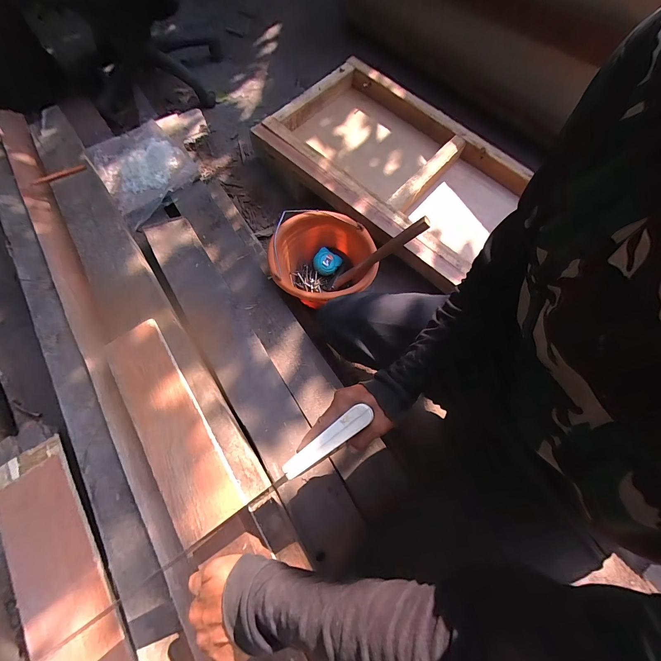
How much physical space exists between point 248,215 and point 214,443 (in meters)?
0.733

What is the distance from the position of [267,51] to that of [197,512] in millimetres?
1726

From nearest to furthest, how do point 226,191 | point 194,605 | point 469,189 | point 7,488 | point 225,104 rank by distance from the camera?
1. point 194,605
2. point 7,488
3. point 469,189
4. point 226,191
5. point 225,104

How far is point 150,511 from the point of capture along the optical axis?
0.487m

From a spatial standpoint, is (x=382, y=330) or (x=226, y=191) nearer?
(x=382, y=330)

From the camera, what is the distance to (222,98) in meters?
1.215

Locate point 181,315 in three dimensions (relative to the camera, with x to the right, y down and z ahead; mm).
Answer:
(-297, -30, 617)

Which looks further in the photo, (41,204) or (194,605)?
(41,204)

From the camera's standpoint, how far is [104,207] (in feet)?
2.364

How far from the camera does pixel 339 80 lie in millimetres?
945

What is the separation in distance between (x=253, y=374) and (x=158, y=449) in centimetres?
19.9

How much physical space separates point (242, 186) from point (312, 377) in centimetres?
72.3

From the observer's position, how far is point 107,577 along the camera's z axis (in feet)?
1.498

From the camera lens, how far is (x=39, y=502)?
20.19 inches

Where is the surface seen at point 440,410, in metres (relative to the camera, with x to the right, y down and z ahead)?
(0.262, 0.191, 0.736)

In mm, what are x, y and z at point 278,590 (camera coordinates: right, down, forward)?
(-52, 262, 311)

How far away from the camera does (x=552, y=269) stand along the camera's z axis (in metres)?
0.283

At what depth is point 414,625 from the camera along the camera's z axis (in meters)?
0.230

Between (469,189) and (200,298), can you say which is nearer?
(200,298)

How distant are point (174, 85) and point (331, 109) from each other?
0.684 meters

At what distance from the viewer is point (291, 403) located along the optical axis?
0.589 metres

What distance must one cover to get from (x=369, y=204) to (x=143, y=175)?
2.088ft

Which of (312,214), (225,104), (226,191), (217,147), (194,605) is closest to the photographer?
(194,605)
